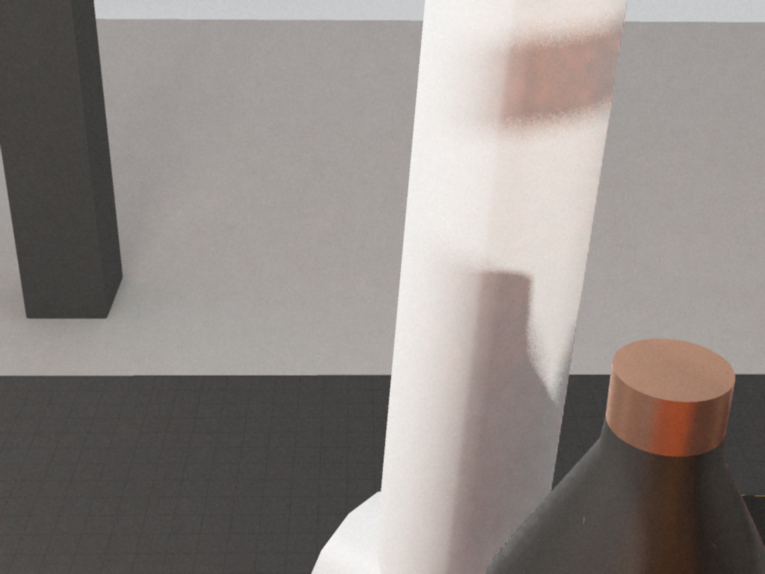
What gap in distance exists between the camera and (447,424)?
1.417ft

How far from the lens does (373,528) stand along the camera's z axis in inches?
19.62

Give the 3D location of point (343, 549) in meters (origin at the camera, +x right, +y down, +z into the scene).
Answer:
(-0.017, 0.112, 0.495)

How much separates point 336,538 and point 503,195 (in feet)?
0.605

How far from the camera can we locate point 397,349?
44.9 centimetres

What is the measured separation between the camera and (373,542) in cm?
49.4

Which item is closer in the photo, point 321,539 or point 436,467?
point 436,467

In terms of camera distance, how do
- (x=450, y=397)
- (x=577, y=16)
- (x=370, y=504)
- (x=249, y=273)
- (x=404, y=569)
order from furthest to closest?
(x=249, y=273) → (x=370, y=504) → (x=404, y=569) → (x=450, y=397) → (x=577, y=16)

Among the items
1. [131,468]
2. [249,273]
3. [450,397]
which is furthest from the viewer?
[249,273]

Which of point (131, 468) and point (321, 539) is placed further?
point (131, 468)

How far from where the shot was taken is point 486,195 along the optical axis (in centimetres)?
39.5

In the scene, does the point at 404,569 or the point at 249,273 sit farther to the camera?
the point at 249,273

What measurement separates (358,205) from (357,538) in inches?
102.19

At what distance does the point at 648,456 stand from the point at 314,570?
243mm

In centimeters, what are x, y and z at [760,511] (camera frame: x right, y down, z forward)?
(23.4, 13.9, 72.0)

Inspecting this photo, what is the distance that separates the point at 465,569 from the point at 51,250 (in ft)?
6.958

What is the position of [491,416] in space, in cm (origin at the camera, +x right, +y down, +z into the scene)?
(4.0, 4.7, 42.7)

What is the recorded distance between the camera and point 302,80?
157.76 inches

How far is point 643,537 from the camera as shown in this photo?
290 millimetres

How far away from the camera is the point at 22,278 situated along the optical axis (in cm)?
246.7

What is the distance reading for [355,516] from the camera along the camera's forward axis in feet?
1.657

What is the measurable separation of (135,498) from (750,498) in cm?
38.7

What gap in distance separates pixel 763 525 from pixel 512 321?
1.227 ft
